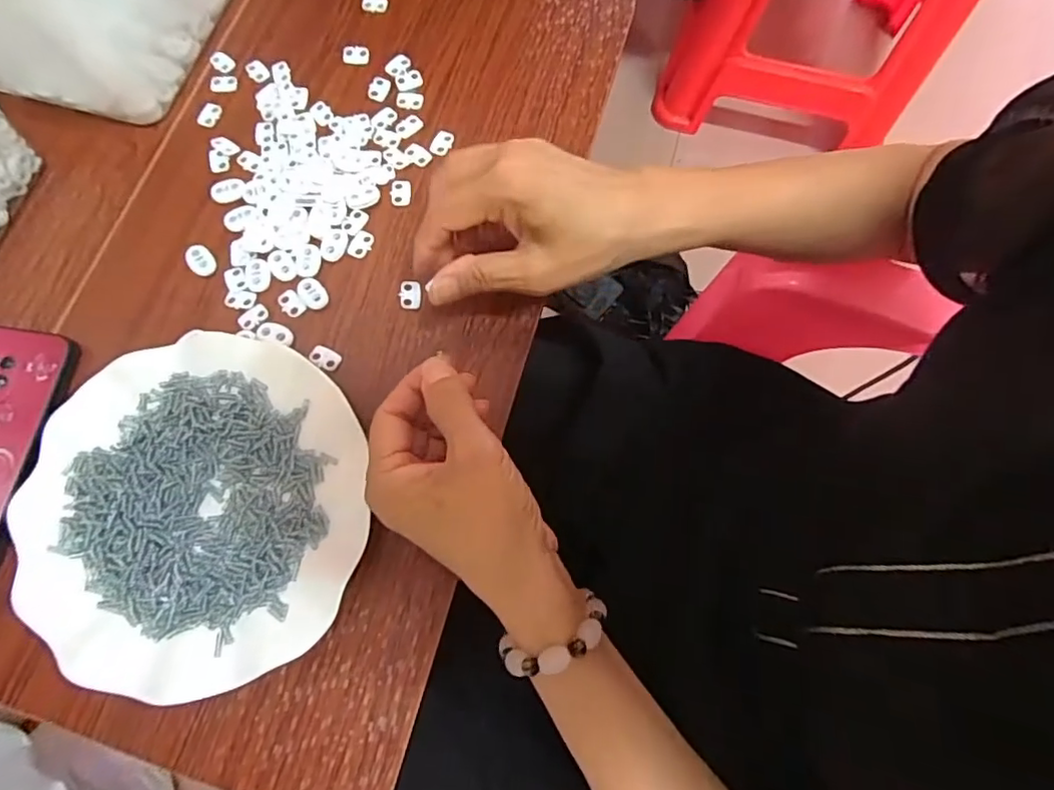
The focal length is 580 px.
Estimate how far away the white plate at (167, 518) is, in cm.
32.0
